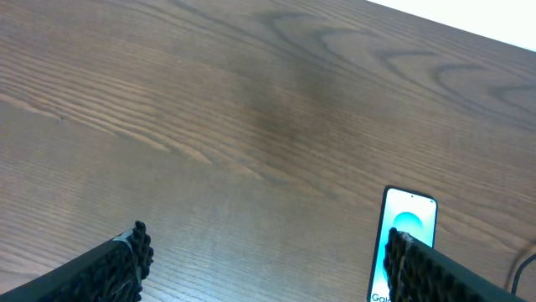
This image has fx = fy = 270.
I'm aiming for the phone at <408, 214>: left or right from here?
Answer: Confirmed: right.
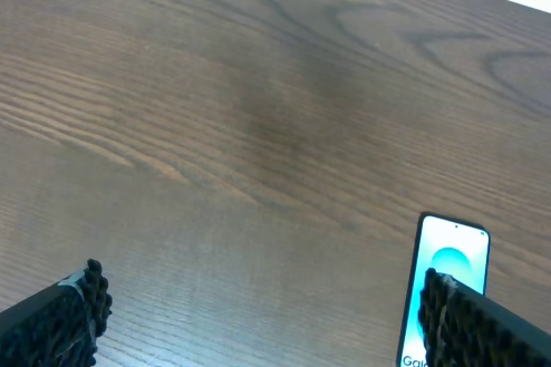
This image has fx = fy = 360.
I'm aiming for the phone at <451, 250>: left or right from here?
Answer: Confirmed: right.
